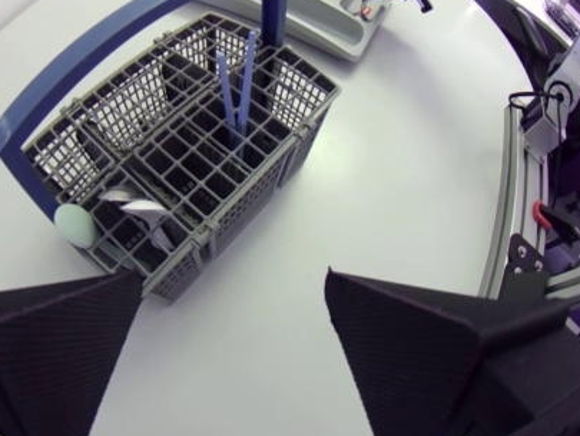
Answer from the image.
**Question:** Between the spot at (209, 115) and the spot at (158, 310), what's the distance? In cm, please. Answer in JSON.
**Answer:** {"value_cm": 18.1}

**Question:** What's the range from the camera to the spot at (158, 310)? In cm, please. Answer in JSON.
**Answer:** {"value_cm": 27.3}

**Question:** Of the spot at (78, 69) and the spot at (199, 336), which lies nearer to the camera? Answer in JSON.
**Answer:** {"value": "spot at (78, 69)"}

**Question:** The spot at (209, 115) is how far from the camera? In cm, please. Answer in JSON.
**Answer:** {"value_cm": 21.3}

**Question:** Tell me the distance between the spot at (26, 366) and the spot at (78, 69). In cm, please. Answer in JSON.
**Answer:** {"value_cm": 11.7}

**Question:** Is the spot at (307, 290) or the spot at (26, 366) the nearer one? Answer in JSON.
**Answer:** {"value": "spot at (26, 366)"}

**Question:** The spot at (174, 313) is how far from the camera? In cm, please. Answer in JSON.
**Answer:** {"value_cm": 27.6}

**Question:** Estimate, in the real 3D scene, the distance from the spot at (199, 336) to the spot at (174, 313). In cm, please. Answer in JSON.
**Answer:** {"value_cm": 3.2}

